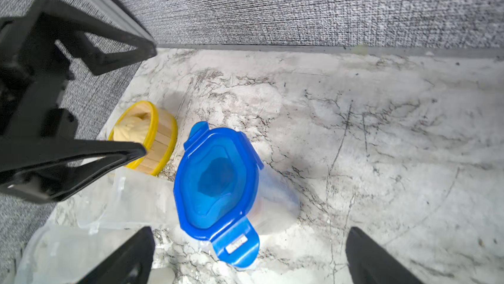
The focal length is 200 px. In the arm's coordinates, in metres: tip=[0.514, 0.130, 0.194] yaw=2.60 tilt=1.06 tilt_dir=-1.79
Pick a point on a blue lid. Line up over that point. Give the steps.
Blue lid: pixel (215, 186)
Going straight down, the gripper lands at: (326, 245)
Gap right in the image ~ -0.058 m
Gap up in the image ~ 0.039 m
Image right, in the arm's axes = (cos(yaw), sin(yaw)) = (cos(2.60), sin(2.60)) = (-0.857, 0.516)
Image up, in the arm's axes = (-sin(yaw), cos(yaw)) = (-0.516, -0.857)
Move = gap right * image right + gap up * image up = -0.058 * (-0.857, 0.516) + 0.039 * (-0.516, -0.857) = (0.030, -0.063) m
New position = tip + move = (0.514, 0.130) + (0.030, -0.063) = (0.544, 0.067) m
Distance to move = sqrt(0.030**2 + (-0.063)**2) = 0.070 m
Lined up to begin with (within 0.02 m)? 0.070 >= 0.02, so no
